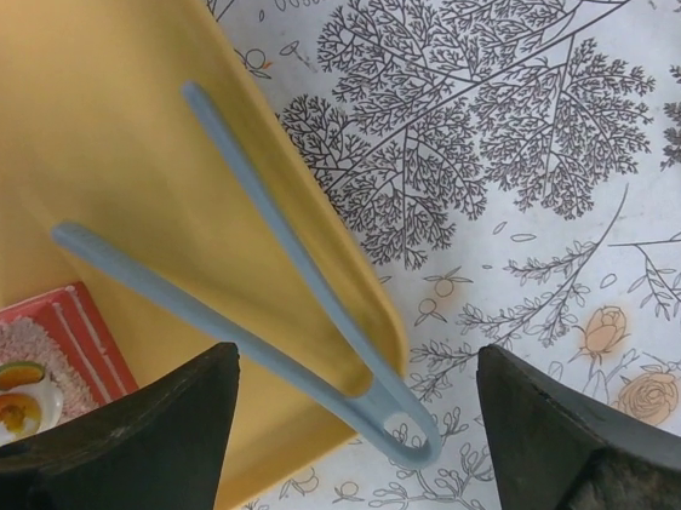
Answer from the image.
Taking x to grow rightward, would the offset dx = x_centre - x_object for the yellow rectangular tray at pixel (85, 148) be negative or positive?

Positive

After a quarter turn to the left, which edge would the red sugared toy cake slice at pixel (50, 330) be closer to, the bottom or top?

Bottom

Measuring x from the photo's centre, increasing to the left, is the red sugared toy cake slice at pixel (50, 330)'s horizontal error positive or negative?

Positive

